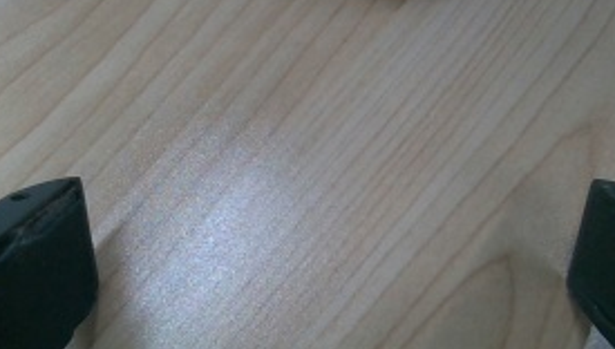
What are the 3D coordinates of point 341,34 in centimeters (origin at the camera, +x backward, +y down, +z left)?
(-12.6, -3.5, -0.8)

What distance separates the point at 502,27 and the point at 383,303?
80 mm

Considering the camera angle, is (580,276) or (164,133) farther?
(164,133)

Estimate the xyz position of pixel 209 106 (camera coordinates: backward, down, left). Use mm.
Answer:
(-115, -16, 23)

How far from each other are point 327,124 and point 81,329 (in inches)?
2.67

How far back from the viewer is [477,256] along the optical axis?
10.1 cm

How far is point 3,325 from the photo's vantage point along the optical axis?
0.06 meters

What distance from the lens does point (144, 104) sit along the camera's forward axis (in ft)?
0.38

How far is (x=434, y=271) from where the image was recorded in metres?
0.10

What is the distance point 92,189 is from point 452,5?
0.10 meters

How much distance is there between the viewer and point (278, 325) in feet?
0.31

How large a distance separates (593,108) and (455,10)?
4.3 centimetres

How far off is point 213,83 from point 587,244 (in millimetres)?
86

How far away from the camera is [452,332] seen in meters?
0.09

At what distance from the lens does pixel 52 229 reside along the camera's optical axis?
0.236 ft

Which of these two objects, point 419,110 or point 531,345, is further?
point 419,110

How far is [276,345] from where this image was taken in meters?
0.09

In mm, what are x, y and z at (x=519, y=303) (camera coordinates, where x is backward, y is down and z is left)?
(-97, 26, -43)

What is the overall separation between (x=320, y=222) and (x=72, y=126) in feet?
0.20

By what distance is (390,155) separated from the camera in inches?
4.38
